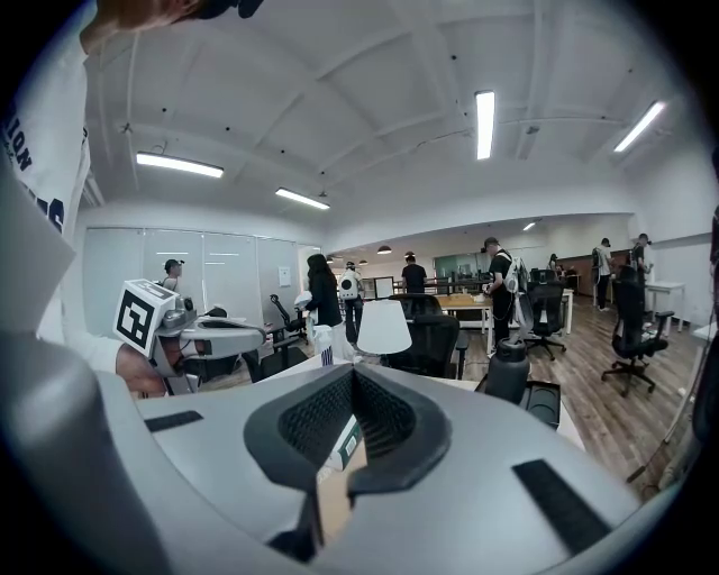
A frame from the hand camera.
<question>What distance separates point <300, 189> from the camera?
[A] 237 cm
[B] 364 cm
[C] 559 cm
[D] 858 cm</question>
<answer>B</answer>
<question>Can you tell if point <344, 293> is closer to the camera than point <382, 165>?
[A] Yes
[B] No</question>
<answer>A</answer>
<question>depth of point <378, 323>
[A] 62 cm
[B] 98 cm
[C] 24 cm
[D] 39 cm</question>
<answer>A</answer>
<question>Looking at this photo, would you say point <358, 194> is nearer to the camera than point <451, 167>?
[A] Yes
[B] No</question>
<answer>B</answer>
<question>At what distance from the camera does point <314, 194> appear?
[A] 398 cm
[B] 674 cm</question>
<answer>A</answer>
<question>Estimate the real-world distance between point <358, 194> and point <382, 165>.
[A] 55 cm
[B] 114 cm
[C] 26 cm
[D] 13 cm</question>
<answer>B</answer>
